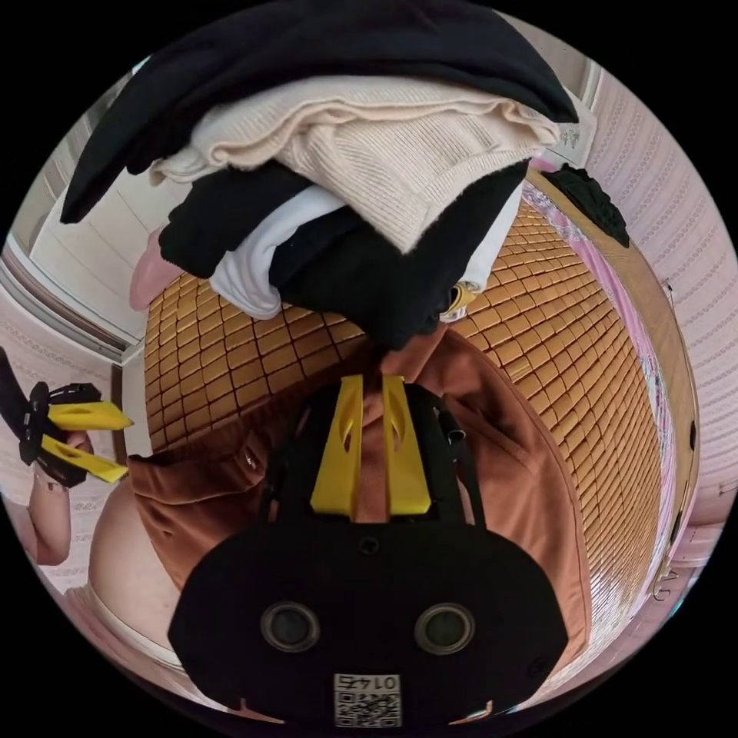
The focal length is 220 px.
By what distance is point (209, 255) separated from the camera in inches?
3.80

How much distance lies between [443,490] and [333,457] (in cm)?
4.0

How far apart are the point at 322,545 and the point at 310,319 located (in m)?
0.220

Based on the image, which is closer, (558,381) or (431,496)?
(431,496)

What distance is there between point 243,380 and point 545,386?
0.341 metres

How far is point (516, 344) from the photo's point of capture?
8.52 inches

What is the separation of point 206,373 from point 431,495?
0.863 feet

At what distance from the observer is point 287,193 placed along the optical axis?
80 mm

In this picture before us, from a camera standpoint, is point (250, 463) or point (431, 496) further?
point (250, 463)

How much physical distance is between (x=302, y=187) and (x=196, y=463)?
0.237 m

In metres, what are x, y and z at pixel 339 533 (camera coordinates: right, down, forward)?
(-0.008, 0.040, 0.046)

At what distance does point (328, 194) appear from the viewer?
0.088 metres

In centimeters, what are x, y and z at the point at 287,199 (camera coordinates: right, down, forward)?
(-4.3, -9.2, 8.5)

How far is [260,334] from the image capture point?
22.3cm

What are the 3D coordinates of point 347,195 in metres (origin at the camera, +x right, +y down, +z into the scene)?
(-0.011, -0.082, 0.078)

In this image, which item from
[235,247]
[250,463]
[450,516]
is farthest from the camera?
[250,463]

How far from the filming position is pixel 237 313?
0.757 feet

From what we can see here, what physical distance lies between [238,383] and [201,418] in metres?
0.062

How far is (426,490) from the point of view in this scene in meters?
0.062

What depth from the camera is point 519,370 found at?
20.8 cm

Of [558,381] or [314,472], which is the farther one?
[558,381]

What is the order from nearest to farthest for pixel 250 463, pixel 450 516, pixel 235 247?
pixel 450 516, pixel 235 247, pixel 250 463

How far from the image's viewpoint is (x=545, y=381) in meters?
0.204
